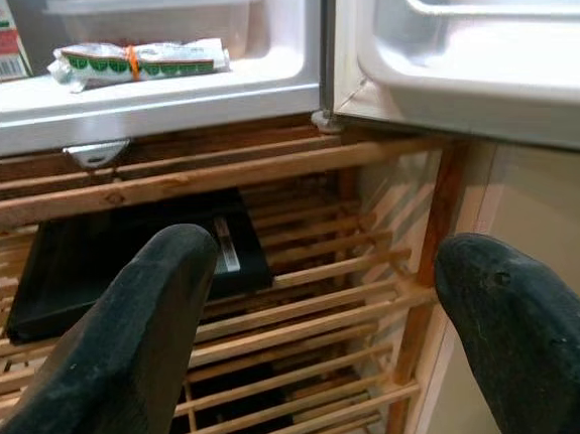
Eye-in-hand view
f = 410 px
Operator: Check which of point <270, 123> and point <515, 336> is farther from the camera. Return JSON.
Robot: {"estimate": "point <270, 123>"}
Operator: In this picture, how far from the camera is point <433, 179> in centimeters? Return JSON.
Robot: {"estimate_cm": 41.1}
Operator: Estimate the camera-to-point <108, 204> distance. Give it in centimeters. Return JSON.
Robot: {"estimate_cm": 27.7}
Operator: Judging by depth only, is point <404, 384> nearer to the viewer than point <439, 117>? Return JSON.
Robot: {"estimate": false}
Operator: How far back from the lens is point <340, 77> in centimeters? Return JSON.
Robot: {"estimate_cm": 29.0}
